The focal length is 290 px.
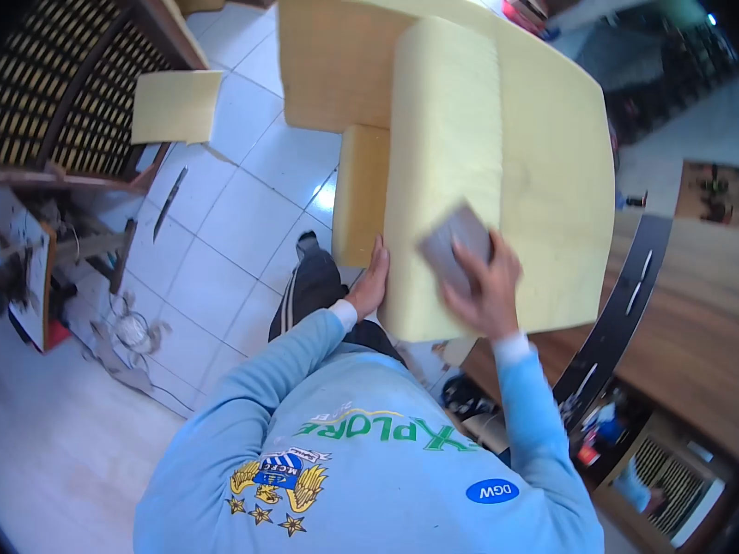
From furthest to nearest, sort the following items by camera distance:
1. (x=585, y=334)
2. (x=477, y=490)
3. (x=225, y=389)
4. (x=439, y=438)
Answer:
(x=585, y=334), (x=225, y=389), (x=439, y=438), (x=477, y=490)

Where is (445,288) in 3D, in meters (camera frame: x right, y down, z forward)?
(0.118, 0.017, 0.431)

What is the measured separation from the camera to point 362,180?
3.708ft

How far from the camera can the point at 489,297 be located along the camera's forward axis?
0.398m

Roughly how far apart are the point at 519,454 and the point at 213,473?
1.385 ft

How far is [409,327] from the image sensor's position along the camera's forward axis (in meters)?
0.466

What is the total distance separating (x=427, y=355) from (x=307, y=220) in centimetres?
95.2

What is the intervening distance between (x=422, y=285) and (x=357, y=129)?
0.907 metres

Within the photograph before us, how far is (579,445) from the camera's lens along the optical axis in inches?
29.31

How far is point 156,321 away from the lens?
1210mm

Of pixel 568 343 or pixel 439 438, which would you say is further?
pixel 568 343

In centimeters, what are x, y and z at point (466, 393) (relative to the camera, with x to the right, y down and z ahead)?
(56.9, 67.8, 150.4)

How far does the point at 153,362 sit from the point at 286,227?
43.47 inches

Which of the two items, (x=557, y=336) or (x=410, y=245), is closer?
(x=410, y=245)

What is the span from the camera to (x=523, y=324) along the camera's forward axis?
0.534 meters

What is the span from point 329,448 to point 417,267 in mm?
305

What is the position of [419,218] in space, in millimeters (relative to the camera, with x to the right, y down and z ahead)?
(79, -91, 436)

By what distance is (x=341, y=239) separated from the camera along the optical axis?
1.181m

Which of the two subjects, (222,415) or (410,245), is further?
(410,245)

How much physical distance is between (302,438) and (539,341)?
41.44 inches

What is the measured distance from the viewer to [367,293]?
49.2 cm

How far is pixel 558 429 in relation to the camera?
0.324 m

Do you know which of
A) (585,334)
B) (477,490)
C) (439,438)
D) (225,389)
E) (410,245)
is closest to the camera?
(477,490)
